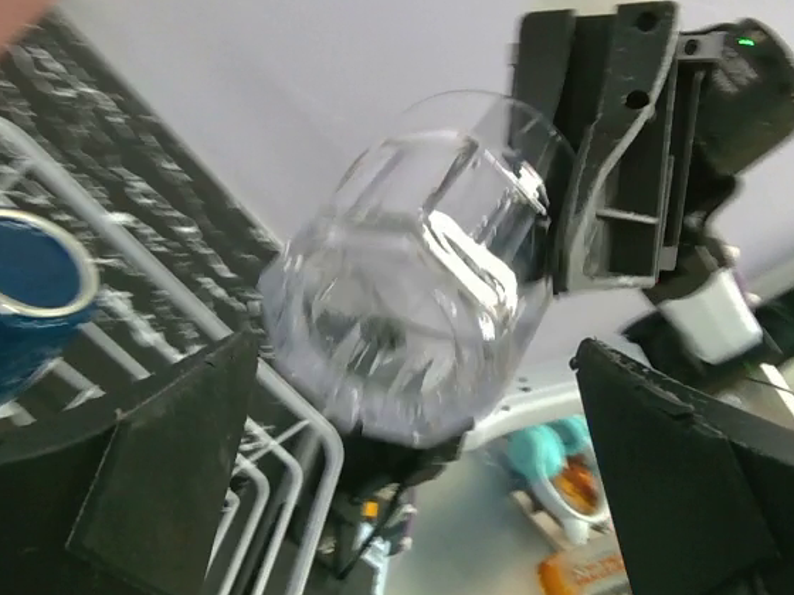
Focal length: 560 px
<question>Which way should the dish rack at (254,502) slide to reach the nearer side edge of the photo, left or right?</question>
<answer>left</answer>
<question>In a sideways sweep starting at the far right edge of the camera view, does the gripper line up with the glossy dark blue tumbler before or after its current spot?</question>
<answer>after</answer>
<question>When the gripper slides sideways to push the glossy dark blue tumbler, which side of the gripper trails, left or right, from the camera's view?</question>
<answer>right</answer>
